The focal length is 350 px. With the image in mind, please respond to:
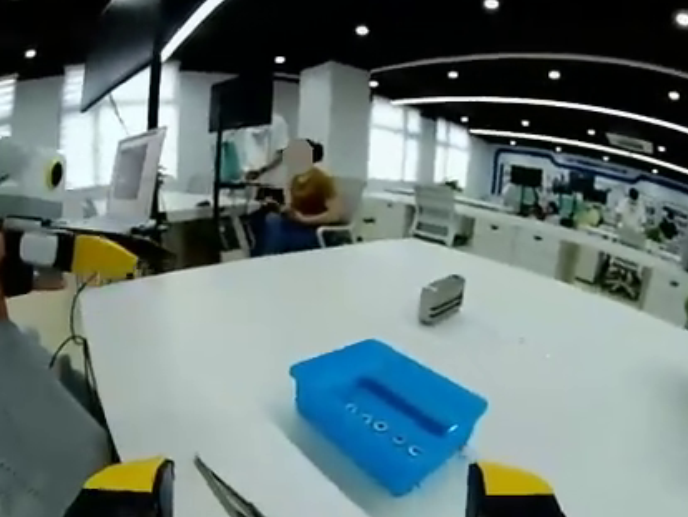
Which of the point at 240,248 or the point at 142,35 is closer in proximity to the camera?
the point at 142,35

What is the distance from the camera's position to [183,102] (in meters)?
3.839

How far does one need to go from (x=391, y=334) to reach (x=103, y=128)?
431.5 centimetres

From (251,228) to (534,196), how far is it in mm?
4731

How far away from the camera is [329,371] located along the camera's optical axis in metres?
0.370

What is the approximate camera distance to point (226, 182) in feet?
6.380

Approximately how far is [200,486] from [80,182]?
4352 mm

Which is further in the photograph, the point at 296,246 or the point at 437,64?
the point at 437,64

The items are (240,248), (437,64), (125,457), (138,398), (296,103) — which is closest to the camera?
(125,457)

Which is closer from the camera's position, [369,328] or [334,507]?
[334,507]

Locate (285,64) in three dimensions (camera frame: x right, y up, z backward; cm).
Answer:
(-74.1, 266.4, -421.2)

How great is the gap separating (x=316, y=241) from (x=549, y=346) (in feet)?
5.831

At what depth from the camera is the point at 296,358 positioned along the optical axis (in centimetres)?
45.2

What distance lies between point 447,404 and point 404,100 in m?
5.862

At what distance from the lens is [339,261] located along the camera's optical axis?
95.2 centimetres

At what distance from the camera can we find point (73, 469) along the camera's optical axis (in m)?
0.178

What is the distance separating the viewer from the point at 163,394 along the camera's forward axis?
1.109 ft

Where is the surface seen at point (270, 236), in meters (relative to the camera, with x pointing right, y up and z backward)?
(-0.456, 0.137, -2.147)

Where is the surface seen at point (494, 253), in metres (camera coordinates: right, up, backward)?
(1.221, 0.061, -2.678)

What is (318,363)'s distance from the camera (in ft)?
1.169

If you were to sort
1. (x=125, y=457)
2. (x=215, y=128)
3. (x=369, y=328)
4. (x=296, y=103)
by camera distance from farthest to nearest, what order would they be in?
(x=296, y=103) > (x=215, y=128) > (x=369, y=328) > (x=125, y=457)

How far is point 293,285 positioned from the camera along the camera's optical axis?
2.415 ft

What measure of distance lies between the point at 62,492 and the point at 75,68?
466.0 cm
